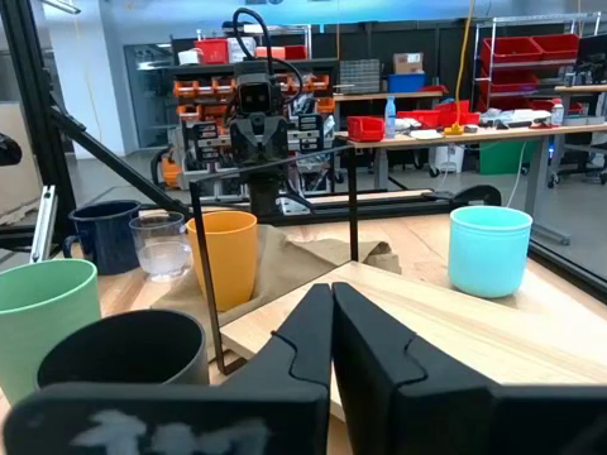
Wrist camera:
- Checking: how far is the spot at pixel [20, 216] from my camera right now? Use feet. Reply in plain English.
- Around 12 feet.
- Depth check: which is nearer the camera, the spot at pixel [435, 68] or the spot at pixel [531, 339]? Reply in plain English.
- It's the spot at pixel [531, 339].
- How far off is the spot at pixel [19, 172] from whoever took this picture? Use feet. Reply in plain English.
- The camera is 12 feet from the spot at pixel [19, 172].
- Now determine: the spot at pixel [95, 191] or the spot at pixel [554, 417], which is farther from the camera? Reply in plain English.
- That would be the spot at pixel [95, 191].
